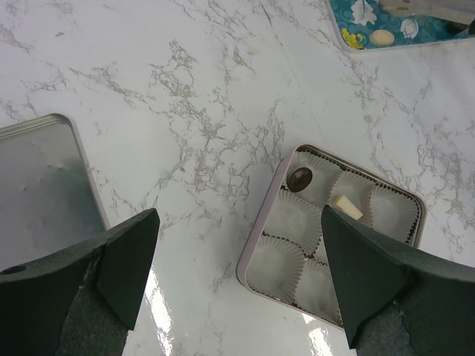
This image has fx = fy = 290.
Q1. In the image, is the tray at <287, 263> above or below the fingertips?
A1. below

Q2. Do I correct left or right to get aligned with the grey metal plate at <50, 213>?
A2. left

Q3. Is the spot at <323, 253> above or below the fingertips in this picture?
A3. below

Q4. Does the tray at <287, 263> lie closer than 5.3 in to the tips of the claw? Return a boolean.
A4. false

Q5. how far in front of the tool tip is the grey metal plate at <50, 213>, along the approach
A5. 0.103 m

